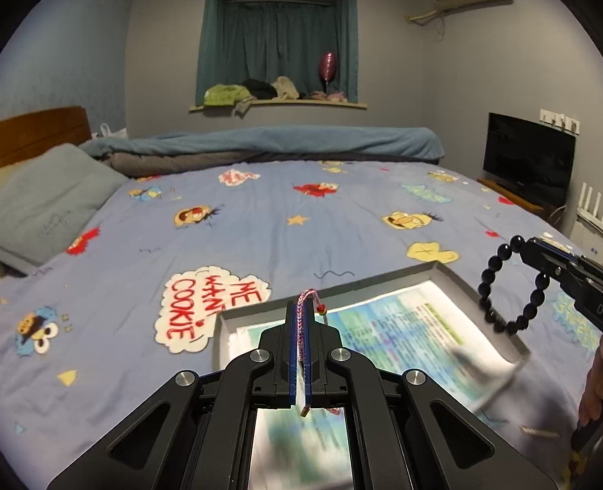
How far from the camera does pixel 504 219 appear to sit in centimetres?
50.8

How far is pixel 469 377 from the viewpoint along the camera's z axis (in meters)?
0.18

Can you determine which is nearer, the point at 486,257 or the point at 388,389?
the point at 388,389

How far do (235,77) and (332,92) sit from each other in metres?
1.07

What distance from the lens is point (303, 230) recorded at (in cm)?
46.9

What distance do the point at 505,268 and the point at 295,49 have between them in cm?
286.1

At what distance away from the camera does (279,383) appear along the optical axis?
0.07 m

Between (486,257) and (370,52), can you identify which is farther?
(370,52)

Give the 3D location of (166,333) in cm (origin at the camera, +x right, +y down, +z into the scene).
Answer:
(-16.0, 10.5, 23.9)

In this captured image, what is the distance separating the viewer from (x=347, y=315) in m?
0.27

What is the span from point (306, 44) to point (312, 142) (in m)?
2.10

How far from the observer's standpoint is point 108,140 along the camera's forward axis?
81.8cm

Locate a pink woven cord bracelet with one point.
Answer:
(300, 322)

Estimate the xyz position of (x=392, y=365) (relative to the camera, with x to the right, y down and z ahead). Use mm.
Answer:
(93, 123, 211)

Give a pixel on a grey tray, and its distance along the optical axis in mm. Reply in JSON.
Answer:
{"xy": [437, 270], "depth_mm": 301}

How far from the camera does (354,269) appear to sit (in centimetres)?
35.3

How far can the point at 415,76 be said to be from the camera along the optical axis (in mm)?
1838

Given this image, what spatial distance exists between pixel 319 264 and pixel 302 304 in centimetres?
25.5

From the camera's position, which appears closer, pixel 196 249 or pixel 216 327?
pixel 216 327
